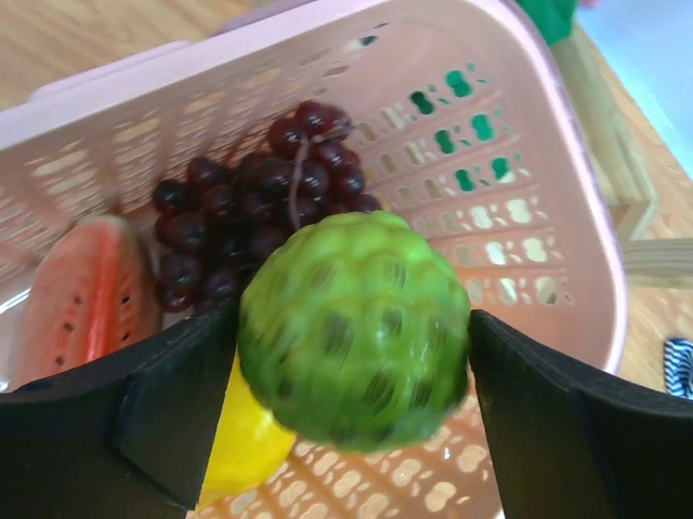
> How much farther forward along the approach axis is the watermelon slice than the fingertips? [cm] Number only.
0.8
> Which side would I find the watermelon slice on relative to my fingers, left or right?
left
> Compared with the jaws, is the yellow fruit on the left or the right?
left
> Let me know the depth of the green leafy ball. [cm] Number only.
10.8
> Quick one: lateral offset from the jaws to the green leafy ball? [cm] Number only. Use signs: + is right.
0.2
